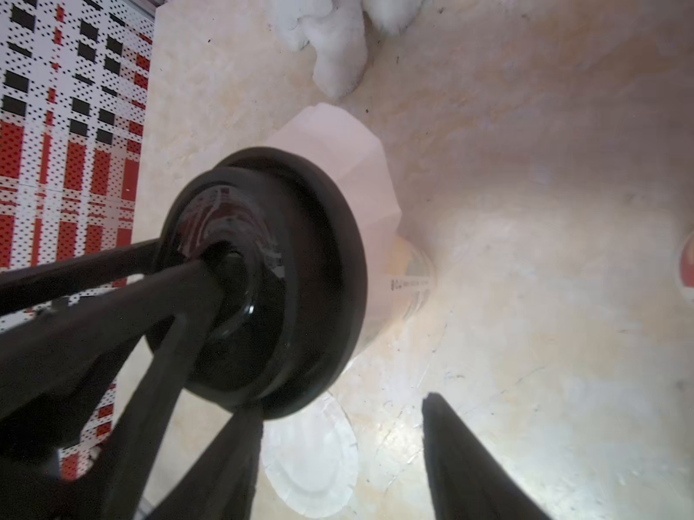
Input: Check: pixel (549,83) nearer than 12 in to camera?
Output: Yes.
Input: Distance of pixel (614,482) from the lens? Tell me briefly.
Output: Looks like 7.5 in.
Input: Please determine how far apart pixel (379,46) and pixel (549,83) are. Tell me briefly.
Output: Approximately 5.9 in.
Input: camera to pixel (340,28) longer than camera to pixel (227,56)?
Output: No.
